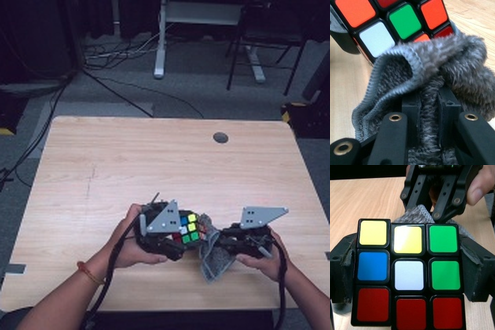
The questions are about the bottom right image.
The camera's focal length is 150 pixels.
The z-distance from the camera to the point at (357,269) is 8cm.
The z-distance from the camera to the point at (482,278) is 8cm.
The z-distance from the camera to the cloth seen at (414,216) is 15cm.
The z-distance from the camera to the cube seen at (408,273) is 8cm.
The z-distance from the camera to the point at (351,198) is 41cm.
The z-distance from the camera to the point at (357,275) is 8cm.
